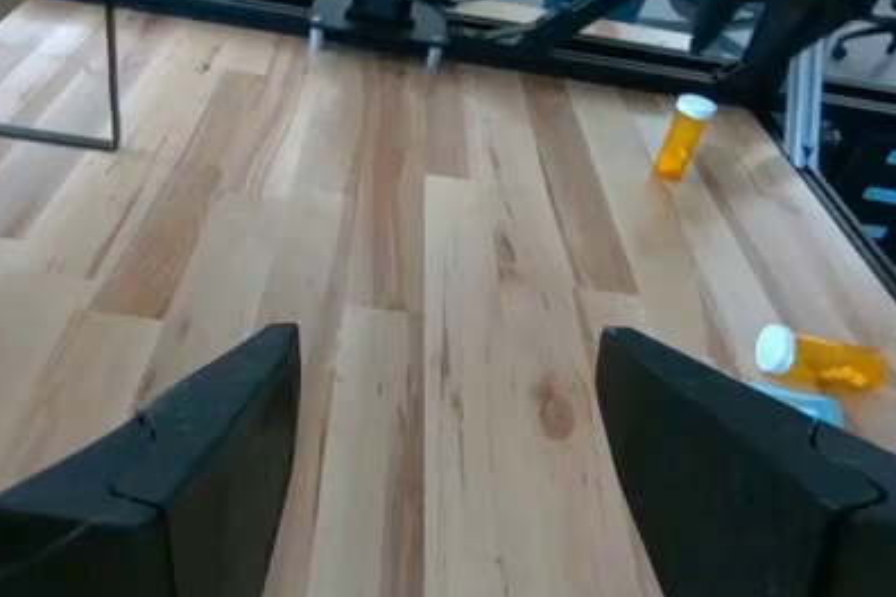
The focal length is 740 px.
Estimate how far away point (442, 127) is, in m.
0.566
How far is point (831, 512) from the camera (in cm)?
6.0
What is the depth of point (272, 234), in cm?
43.2
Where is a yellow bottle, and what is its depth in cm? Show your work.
Position in the image: (795, 356)
Opposite edges: (756, 345), (885, 379)
Size in the image = √((885 - 756)² + (379 - 345)²) = 133 px
True size ≈ 7.0 cm
Distance from the camera = focal length · true size / size in the image = 740 · 7.0 / 133 = 38.9 cm
